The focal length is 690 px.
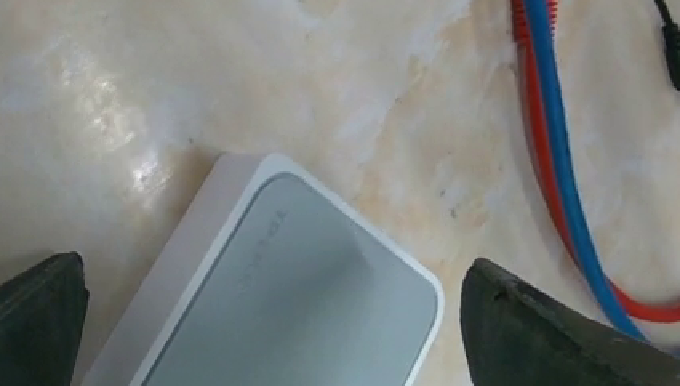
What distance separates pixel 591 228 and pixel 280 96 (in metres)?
0.14

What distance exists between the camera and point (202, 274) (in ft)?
0.47

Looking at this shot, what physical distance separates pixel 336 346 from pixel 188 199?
5.0 cm

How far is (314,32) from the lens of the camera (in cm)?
18.4

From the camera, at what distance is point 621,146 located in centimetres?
26.7

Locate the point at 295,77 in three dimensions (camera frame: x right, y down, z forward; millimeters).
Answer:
(-12, -30, 181)

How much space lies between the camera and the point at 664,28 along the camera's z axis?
27.5 cm

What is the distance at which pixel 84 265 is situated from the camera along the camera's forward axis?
14.8 cm

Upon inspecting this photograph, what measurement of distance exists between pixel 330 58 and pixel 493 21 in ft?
0.21

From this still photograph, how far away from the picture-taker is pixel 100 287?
0.15 m

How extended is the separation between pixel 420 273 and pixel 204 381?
0.06m

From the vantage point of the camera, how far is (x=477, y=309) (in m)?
0.14

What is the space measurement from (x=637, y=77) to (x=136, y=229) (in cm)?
20.1

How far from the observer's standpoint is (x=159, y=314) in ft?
0.47

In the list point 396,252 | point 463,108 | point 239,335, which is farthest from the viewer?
point 463,108

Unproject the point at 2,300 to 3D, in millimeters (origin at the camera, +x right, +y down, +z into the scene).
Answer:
(-56, 18, 110)

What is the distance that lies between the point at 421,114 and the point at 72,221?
10.6 centimetres

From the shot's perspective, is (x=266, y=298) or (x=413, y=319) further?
(x=413, y=319)

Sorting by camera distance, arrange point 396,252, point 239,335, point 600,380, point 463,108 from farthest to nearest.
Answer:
point 463,108 → point 396,252 → point 239,335 → point 600,380

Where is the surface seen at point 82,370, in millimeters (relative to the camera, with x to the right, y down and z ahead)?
(-58, 40, 151)

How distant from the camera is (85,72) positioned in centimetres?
14.8

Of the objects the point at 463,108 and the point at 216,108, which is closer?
the point at 216,108

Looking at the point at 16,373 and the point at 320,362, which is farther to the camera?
the point at 320,362
